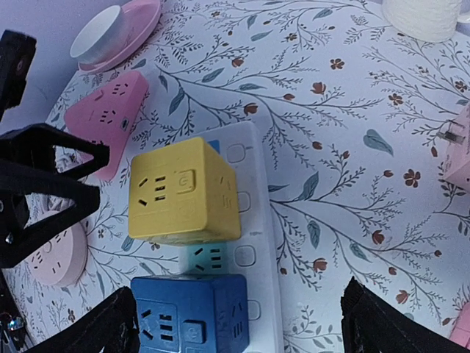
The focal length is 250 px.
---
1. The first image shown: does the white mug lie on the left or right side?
right
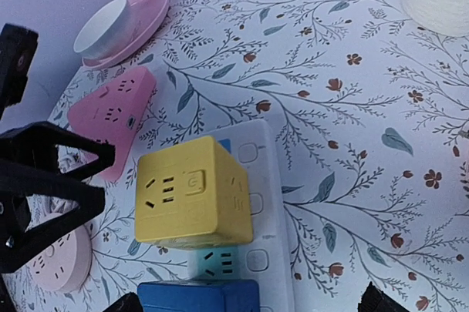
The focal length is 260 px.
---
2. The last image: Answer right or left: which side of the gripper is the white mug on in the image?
right
